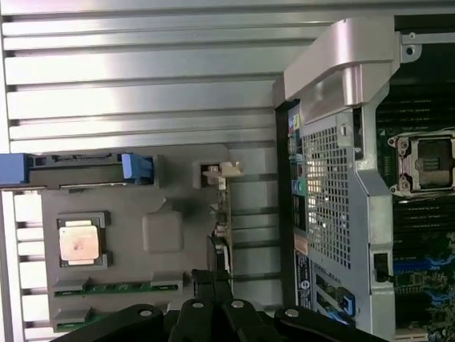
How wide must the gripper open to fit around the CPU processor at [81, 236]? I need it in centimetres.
4.9 cm

